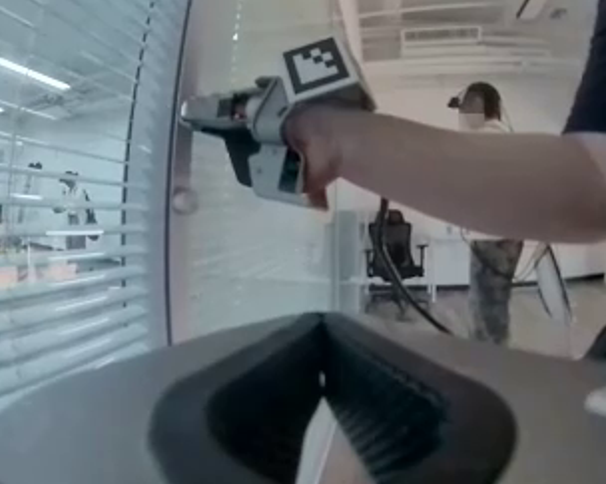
Estimate depth: the point at (272, 275). Reply in plain English.
The distance between the lens and the point at (272, 275) is 64.1 centimetres.
Let me check the distance from the point at (567, 8) to the point at (451, 176). Reply in plain English.
The straight-line distance between the point at (567, 8) and the point at (451, 176) is 376.0 centimetres.
From this vantage point, how far off is the point at (262, 124)? Reply in plain English.
Seen from the camera, the point at (262, 124) lies at a depth of 24.8 centimetres.
Can you tell if the point at (451, 176) is closer to the camera than the point at (529, 102)? Answer yes or no.
Yes
What is the distance between the point at (529, 102) and the point at (272, 275), measured point to point? Reply in plain English.
The distance from the point at (529, 102) to the point at (272, 275) is 376.7 centimetres.
How far do you reckon the point at (521, 160) is from the point at (262, 124)? Reply in plain English.
Measured point to point, the point at (521, 160) and the point at (262, 124) are 22.2 centimetres apart.
distance from camera to the point at (521, 160)? Reply in plain English.
The photo places the point at (521, 160) at a depth of 20.6 centimetres.
